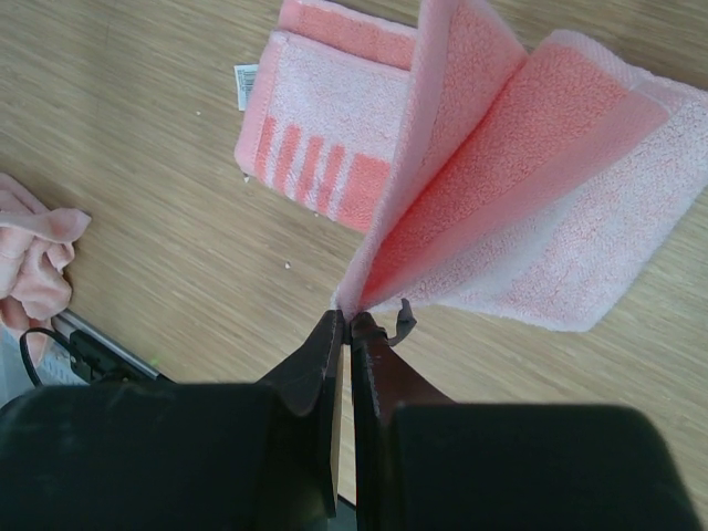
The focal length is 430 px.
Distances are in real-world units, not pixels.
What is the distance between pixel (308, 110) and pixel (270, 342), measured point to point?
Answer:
21.1 centimeters
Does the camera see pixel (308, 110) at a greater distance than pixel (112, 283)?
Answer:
No
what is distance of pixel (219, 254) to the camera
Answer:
38.3 centimeters
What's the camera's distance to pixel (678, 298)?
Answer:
24.5 centimeters
